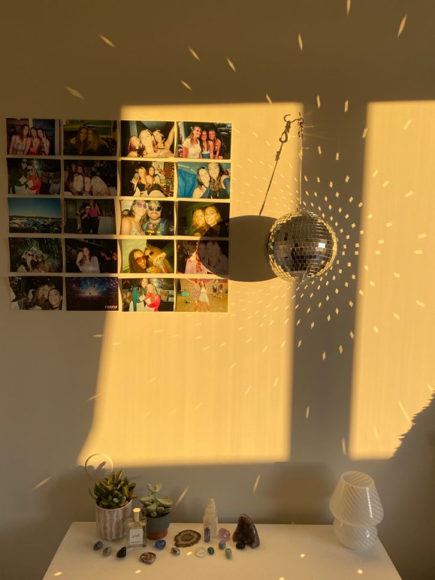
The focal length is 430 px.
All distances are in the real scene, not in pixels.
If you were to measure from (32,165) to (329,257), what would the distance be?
1.02 metres

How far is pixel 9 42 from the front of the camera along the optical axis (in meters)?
1.42

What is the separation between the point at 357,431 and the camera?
1.55 m

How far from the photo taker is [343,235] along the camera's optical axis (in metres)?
1.49

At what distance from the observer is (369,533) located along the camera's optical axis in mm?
1363

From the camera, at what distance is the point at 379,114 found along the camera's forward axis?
1459 mm

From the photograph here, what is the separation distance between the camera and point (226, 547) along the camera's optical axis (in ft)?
4.50

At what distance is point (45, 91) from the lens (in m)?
1.43

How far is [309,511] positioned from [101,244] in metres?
1.21

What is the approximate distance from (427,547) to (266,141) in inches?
62.2

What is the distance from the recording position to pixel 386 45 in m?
1.43

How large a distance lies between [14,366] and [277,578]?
1082 mm

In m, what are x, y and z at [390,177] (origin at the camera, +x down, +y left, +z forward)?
(-0.39, -0.60, 1.48)

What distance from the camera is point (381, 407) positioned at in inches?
60.6

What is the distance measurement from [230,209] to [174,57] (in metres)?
0.53

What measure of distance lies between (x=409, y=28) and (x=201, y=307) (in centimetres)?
116

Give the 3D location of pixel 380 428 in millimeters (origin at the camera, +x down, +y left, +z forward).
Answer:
(496, -584, 1544)

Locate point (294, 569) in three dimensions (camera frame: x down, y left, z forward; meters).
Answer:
(0.84, -0.23, 1.29)
